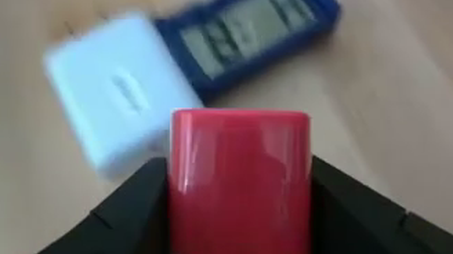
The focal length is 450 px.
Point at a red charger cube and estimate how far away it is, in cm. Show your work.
Location: (239, 198)
Opposite edges: (168, 202), (309, 203)
Apparent size = sqrt((309 - 168)^2 + (203 - 202)^2) = 141 px
Physical size: about 2.6 cm
Depth = focal length * physical size / apparent size = 450 * 2.6 / 141 = 8.3 cm
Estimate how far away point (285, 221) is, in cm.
7.8
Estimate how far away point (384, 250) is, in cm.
6.4
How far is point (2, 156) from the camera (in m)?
0.160
